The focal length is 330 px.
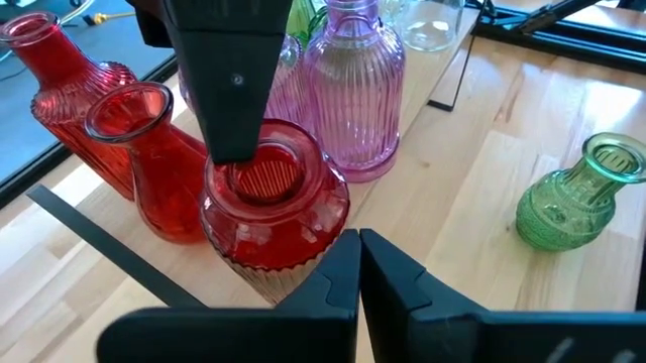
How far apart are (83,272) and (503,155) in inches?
21.41

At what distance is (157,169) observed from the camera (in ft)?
0.569

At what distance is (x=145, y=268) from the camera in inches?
7.38

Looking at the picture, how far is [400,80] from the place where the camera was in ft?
0.644

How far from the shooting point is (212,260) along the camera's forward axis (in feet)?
0.730

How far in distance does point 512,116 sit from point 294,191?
462 millimetres

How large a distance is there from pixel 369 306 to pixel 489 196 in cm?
36.1

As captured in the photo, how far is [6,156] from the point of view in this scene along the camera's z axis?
5.826ft

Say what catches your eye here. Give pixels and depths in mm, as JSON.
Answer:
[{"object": "lone green vase", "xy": [579, 192], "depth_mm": 281}, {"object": "ribbed red vase", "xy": [273, 218], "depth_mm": 106}]

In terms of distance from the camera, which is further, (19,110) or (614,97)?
(19,110)

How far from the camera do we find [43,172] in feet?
1.562

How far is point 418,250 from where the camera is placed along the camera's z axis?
1.200 ft

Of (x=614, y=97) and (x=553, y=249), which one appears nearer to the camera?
(x=553, y=249)

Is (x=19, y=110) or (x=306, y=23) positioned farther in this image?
(x=19, y=110)

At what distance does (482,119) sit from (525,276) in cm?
22.9

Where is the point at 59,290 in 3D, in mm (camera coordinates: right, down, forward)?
(-311, 123, 375)

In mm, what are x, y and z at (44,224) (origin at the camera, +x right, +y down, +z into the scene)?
(-374, 52, 430)

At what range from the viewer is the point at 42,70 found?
0.171 m
